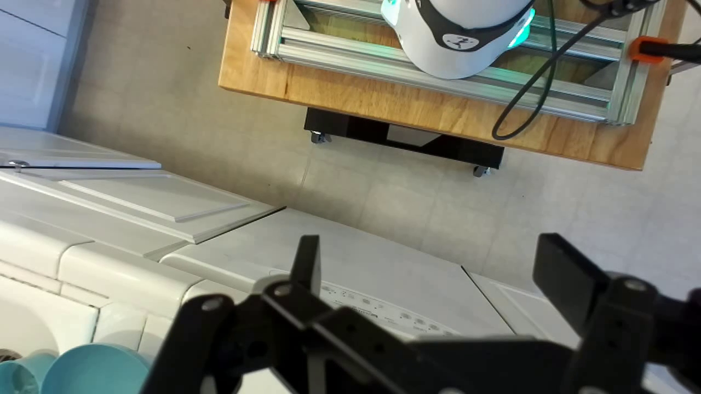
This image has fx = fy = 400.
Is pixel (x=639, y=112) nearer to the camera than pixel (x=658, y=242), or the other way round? pixel (x=639, y=112)
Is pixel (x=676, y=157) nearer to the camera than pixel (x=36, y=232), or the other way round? pixel (x=36, y=232)
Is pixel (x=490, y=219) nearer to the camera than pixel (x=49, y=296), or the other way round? pixel (x=49, y=296)
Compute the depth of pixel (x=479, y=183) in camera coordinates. 4.4 feet
